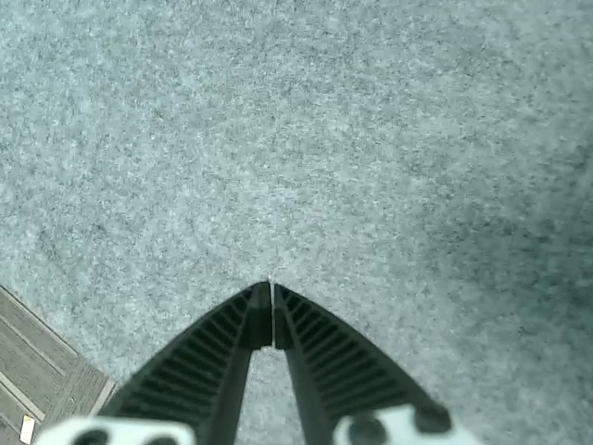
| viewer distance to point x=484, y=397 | 197 millimetres |
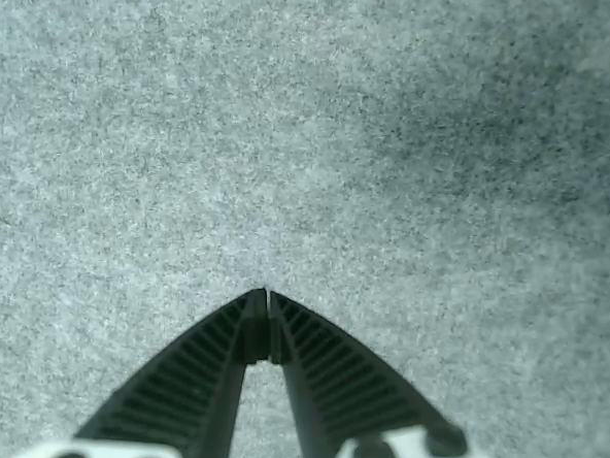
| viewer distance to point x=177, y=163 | 217 millimetres |
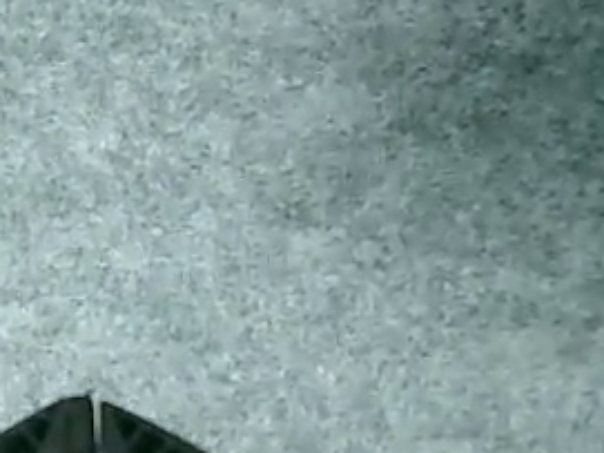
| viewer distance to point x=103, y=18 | 210 millimetres |
